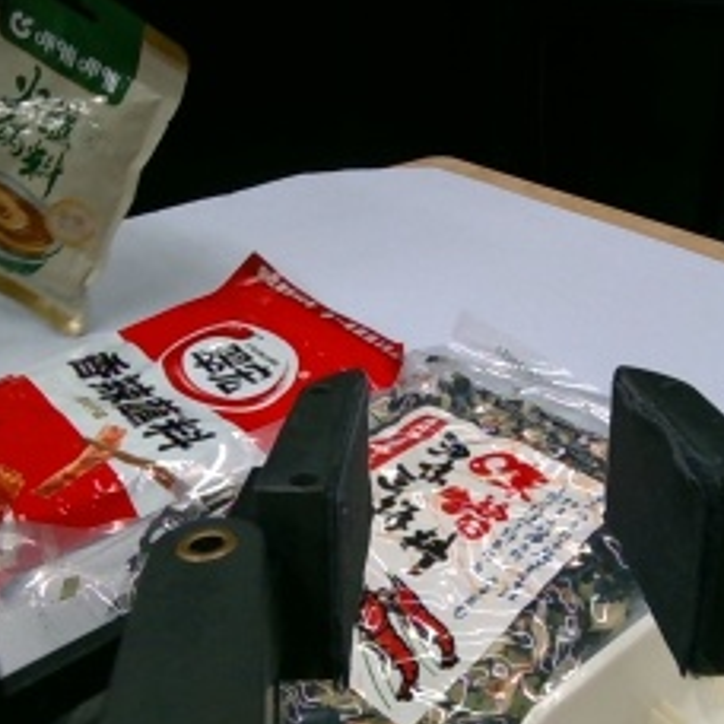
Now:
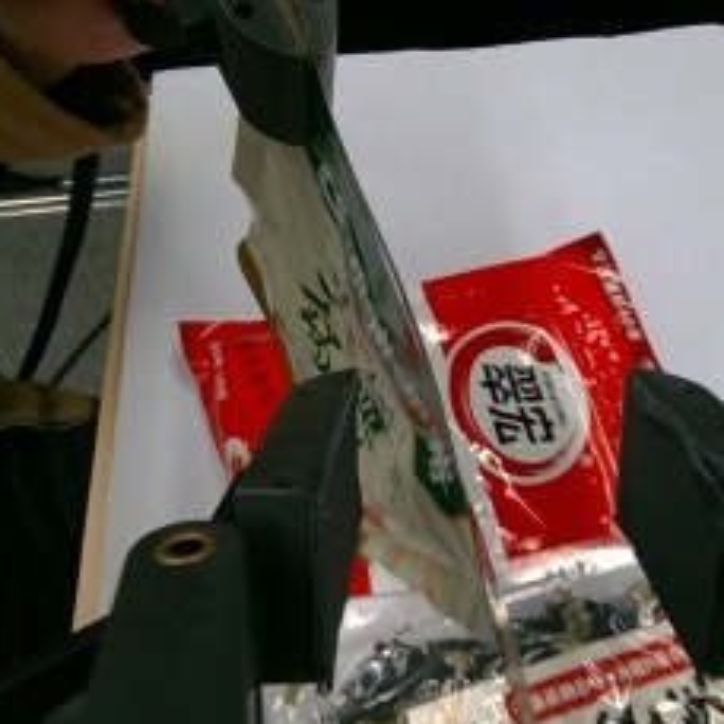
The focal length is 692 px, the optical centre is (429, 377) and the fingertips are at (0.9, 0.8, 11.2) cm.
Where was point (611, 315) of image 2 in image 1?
[288, 300]
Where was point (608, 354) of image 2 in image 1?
[295, 319]
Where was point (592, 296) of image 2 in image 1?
[270, 294]
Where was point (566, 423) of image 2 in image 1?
[278, 363]
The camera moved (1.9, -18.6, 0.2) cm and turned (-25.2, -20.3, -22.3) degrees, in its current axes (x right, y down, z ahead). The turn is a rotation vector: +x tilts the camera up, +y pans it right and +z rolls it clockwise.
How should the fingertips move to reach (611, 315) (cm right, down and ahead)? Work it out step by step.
In image 1: (288, 300)
Lens distortion: small
Without the rotation = (288, 300) rotated by (25.2, 20.3, 22.3) degrees = (646, -50)
Parallax in y = -50 - 315 = -365 px
Pixels from centre = -50 - 377 = -427 px
Depth = (focal length * move down - pixels from centre * move ahead) / parallax = (692 * (-18.6) - (-427) * 0.2) / (-365) = (-12871.2 - (-85.4)) / (-365) = -12785.8 / (-365) = 35.0 cm
Right of the camera = (x - centre x) * depth / focal length = (611 - 429) * 35.0 / 692 = 9.2 cm
Down from the camera = (y - centre y) * depth / focal length = (315 - 377) * 35.0 / 692 = -3.1 cm
Offset = (right, down, depth) - fingertips = (9.2, -3.1, 35.0) - (0.9, 0.8, 11.2) = (8.3, -3.9, 23.8) cm
Would closing now pinch that exact spot? no
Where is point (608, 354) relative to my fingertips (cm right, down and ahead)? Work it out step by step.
In image 1: (295, 319)
Lens distortion: small
Without the rotation = (295, 319) rotated by (25.2, 20.3, 22.3) degrees = (644, -23)
Parallax in y = -23 - 354 = -377 px
Pixels from centre = -23 - 377 = -400 px
Depth = (focal length * move down - pixels from centre * move ahead) / parallax = (692 * (-18.6) - (-400) * 0.2) / (-377) = (-12871.2 - (-80)) / (-377) = -12791.2 / (-377) = 33.9 cm
Right of the camera = (x - centre x) * depth / focal length = (608 - 429) * 33.9 / 692 = 8.8 cm
Down from the camera = (y - centre y) * depth / focal length = (354 - 377) * 33.9 / 692 = -1.1 cm
Offset = (right, down, depth) - fingertips = (8.8, -1.1, 33.9) - (0.9, 0.8, 11.2) = (7.9, -1.9, 22.7) cm
Would closing now pinch that exact spot? no
